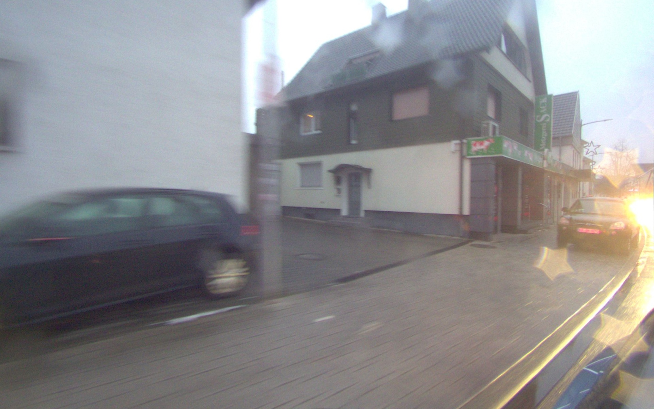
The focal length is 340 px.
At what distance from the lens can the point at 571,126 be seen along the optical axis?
84.2 ft

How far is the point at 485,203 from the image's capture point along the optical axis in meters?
11.7

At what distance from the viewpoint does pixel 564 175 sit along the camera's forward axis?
2295cm

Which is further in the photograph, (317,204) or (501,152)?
(317,204)

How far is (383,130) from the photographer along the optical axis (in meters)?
14.5

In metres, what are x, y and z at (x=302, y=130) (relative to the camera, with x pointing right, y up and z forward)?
(-1.09, 3.65, 18.40)

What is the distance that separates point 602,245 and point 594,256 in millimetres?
575

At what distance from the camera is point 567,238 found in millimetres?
10482

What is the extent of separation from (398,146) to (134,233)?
11.9 metres

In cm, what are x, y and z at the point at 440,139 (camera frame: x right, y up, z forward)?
(443, 221, 1274)

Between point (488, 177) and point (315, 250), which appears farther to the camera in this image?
point (488, 177)

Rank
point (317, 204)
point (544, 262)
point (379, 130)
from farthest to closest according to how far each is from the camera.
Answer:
point (317, 204) → point (379, 130) → point (544, 262)

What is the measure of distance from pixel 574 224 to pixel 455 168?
3.96 meters

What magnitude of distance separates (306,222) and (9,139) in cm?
1168

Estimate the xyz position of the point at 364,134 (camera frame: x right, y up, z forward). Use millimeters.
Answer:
(1869, 2879, 15216)

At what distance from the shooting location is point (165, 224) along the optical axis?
3995mm

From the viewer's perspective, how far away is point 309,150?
17647mm

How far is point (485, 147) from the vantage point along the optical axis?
39.6 feet

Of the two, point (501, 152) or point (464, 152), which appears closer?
point (501, 152)

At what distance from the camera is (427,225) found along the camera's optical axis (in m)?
13.2

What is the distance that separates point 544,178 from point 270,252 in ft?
55.1

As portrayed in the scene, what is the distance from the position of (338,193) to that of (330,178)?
955mm

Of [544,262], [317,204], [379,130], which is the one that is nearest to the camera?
[544,262]
